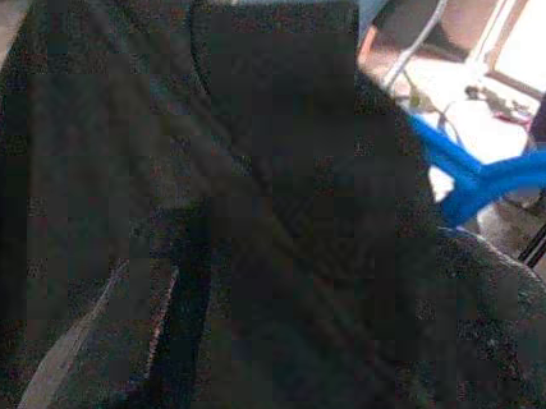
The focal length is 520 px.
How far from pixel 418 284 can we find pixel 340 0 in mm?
62

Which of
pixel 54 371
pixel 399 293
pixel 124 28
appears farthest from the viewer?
pixel 124 28

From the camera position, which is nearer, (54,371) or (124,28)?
(54,371)

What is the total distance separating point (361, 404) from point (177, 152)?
2.63 inches

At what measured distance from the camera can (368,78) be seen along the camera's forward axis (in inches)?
4.36

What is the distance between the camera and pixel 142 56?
12.4 centimetres

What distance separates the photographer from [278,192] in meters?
0.109

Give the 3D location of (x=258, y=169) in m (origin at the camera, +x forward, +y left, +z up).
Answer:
(0.110, 0.003, 0.007)

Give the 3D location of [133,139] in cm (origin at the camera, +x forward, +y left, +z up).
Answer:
(12.5, 3.3, 1.5)

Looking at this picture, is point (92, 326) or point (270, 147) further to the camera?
point (270, 147)

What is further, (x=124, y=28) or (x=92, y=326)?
(x=124, y=28)

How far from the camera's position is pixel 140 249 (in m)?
0.078

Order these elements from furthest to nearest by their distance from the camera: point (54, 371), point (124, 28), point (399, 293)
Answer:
point (124, 28) > point (399, 293) > point (54, 371)

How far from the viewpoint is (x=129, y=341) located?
0.061 meters

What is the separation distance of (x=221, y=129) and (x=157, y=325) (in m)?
0.059

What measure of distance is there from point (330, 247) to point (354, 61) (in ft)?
0.130

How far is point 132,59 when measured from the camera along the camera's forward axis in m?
0.125

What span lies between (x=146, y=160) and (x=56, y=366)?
0.218 ft

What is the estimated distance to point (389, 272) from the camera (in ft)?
0.343

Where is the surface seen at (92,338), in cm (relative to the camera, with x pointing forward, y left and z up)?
(6.3, 2.2, -1.6)

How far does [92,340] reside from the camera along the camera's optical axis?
2.46 inches

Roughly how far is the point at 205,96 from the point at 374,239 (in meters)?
0.049

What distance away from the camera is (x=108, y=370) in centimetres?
5.9
